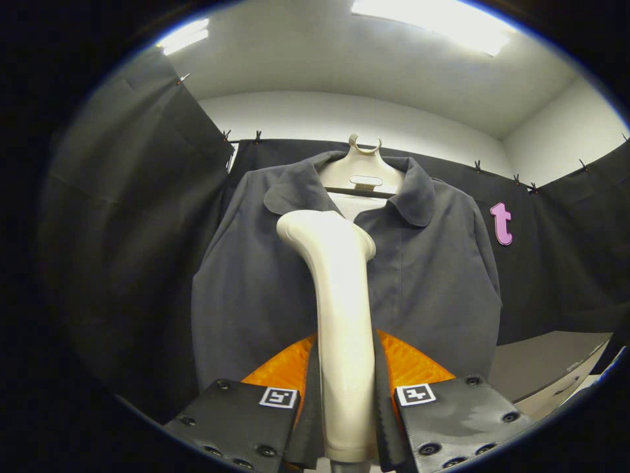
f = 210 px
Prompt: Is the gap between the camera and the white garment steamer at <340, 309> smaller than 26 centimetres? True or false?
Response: true

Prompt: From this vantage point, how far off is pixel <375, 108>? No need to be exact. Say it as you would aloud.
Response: one hundred eighty-four centimetres

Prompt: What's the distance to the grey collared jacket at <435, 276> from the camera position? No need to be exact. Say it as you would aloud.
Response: twenty-four centimetres

